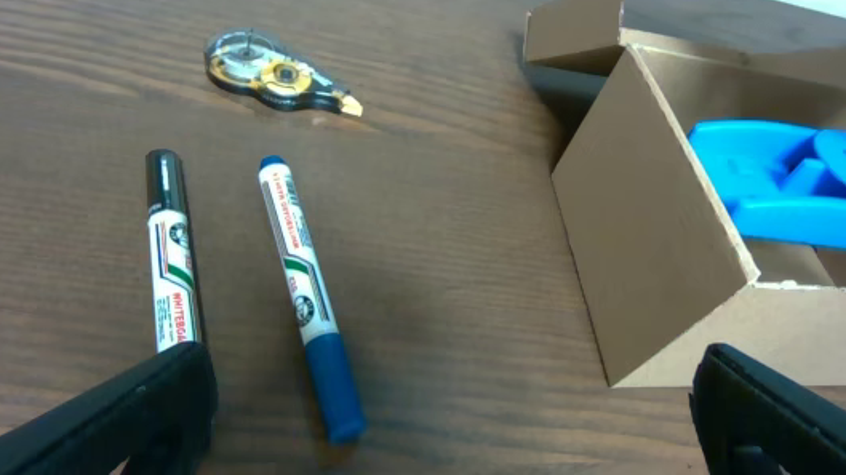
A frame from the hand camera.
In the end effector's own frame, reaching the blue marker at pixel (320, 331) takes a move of 5.1 cm to the left, 7.1 cm down and 9.0 cm forward.
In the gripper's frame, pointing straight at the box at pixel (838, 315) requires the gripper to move down.
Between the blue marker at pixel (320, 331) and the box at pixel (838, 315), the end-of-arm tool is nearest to the blue marker.
